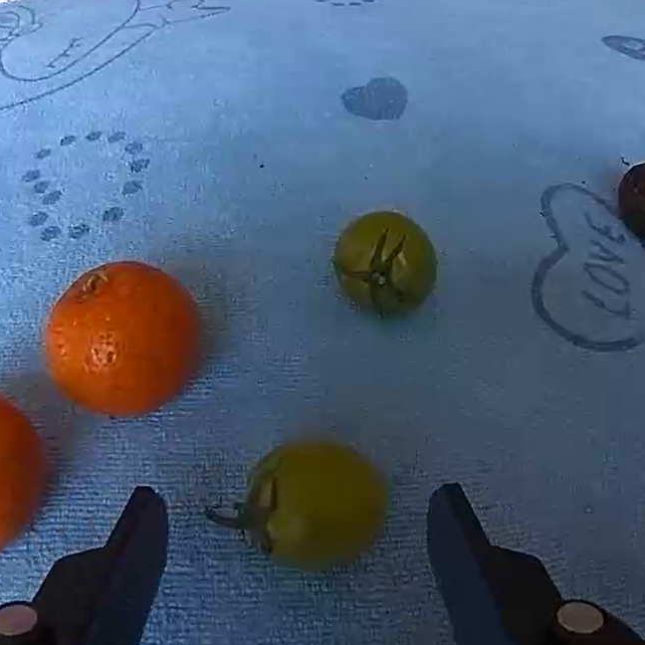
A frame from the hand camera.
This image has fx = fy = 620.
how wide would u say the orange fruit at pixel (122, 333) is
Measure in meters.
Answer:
Looks like 0.037 m.
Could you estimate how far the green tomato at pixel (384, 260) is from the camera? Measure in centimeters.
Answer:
16.2 cm or so.
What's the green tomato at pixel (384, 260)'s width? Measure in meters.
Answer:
I'd put it at 0.029 m.
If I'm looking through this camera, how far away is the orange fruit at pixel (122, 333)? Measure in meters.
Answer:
About 0.135 m from the camera.
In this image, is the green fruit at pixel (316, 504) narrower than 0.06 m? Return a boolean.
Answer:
True
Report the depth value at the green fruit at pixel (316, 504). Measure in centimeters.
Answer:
I'd say 11.5 cm.
